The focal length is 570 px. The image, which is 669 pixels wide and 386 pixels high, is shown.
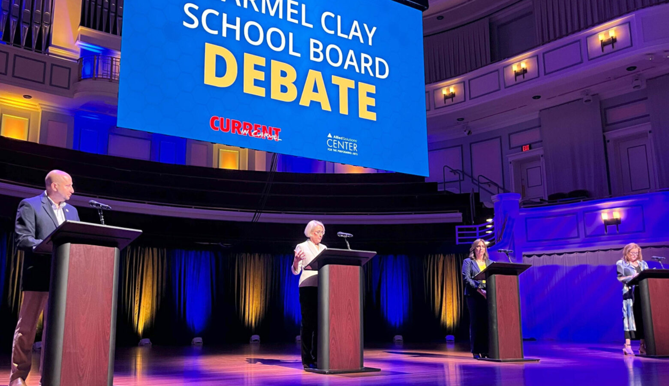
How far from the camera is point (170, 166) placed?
34.9 feet

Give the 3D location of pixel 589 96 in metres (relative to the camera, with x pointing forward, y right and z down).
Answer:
(11.52, 5.11, -1.93)

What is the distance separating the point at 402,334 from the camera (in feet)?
35.2

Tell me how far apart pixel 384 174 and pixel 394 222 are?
4.34 ft

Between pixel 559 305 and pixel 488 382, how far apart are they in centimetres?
676

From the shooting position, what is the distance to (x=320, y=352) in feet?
12.9

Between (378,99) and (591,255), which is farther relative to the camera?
(591,255)

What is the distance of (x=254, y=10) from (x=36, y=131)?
819cm

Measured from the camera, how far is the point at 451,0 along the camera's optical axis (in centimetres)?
1294

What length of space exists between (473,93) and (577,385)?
385 inches

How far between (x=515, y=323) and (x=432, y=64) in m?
9.90

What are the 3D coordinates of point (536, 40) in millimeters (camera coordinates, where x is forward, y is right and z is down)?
(12109, 4251, -3221)

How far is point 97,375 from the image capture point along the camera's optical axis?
8.57 ft

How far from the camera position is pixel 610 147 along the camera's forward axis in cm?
1133

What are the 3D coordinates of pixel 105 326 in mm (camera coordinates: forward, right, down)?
(2668, -1062, 618)

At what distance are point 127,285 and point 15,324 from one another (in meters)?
1.74

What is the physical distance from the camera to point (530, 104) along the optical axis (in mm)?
12172

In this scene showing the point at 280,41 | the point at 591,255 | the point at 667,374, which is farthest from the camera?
the point at 591,255

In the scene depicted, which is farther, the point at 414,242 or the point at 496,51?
the point at 496,51

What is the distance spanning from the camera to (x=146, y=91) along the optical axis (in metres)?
4.10

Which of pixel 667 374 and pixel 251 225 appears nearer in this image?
pixel 667 374

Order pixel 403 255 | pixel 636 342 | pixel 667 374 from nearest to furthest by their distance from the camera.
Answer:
pixel 667 374 → pixel 636 342 → pixel 403 255

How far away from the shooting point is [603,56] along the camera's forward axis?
34.0 ft
